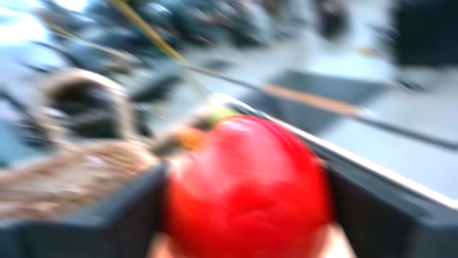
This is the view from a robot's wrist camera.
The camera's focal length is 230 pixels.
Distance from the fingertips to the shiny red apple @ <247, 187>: 3.1 centimetres.
